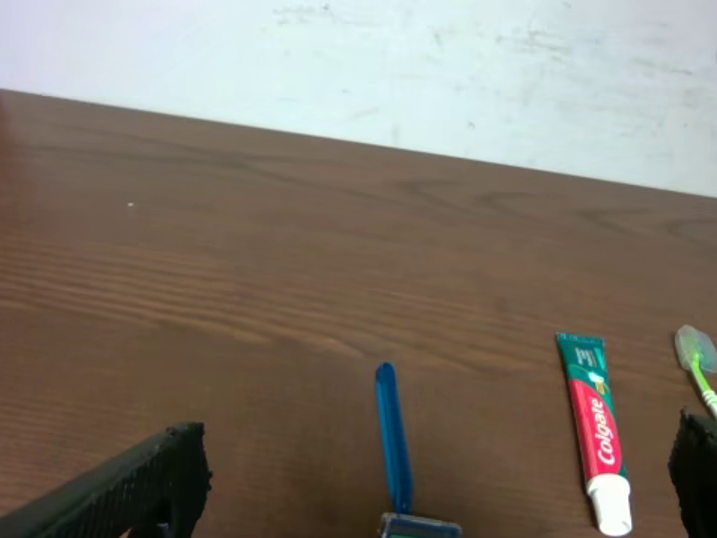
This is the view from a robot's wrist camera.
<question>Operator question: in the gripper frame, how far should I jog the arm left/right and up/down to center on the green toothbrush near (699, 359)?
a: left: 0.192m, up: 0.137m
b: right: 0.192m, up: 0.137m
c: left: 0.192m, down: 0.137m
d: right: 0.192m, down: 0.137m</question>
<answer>d</answer>
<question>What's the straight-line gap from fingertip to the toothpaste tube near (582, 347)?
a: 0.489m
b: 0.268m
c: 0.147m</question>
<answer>b</answer>
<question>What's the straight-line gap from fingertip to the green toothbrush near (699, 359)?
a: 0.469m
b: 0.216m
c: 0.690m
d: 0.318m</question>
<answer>d</answer>
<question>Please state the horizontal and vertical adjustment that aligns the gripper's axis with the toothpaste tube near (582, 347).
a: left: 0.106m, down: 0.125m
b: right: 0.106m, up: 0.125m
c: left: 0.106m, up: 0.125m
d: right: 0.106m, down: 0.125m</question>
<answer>d</answer>
